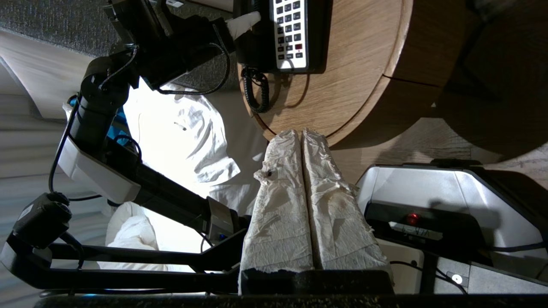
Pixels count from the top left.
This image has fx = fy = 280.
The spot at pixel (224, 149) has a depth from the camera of 89 cm.
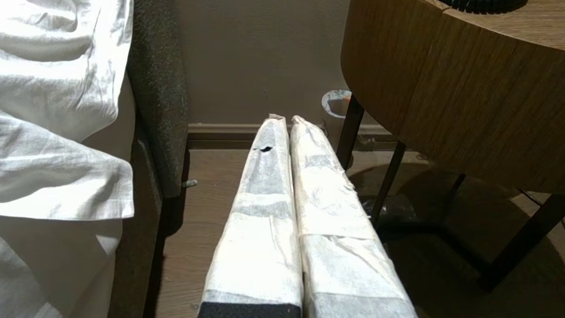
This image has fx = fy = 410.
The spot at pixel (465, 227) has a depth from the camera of 92 cm.
